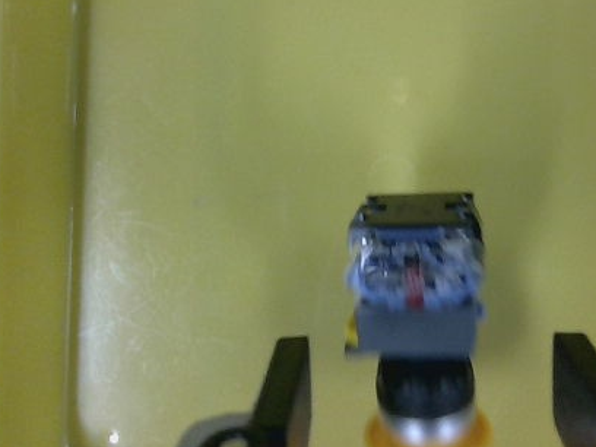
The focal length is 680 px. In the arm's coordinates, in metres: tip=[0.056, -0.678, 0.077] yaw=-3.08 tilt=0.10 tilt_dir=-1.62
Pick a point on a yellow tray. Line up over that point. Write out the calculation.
Yellow tray: at (257, 2)
Spot straight below the gripper: (427, 358)
Error right in the picture ≈ -0.049 m
Error up in the picture ≈ 0.098 m
Picture right, in the arm's axes = (cos(yaw), sin(yaw)) = (cos(-3.08), sin(-3.08)) = (-0.998, -0.062)
Picture up, in the arm's axes = (-sin(yaw), cos(yaw)) = (0.062, -0.998)
Move = error right × picture right + error up × picture up = -0.049 × (-0.998, -0.062) + 0.098 × (0.062, -0.998) = (0.055, -0.095) m
Goal = tip + move = (0.056, -0.678) + (0.055, -0.095) = (0.111, -0.773) m
Distance to move = √(0.055² + (-0.095)²) = 0.110 m
Already lined up (within 0.02 m)? 0.110 ≥ 0.02, so no
